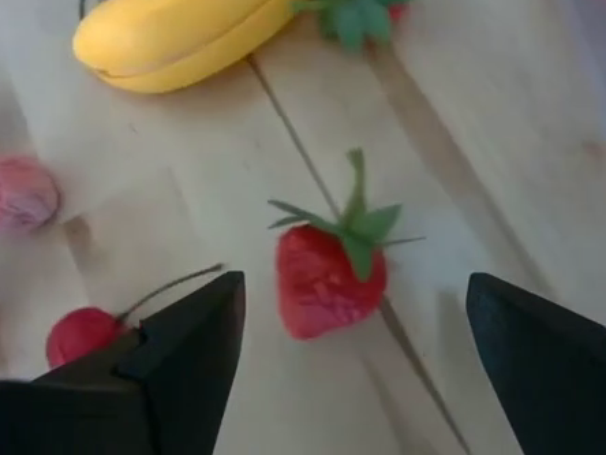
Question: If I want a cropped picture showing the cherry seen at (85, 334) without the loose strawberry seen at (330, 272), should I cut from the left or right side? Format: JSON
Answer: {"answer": "right"}

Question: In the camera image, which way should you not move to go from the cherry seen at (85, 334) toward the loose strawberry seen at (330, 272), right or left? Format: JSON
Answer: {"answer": "left"}

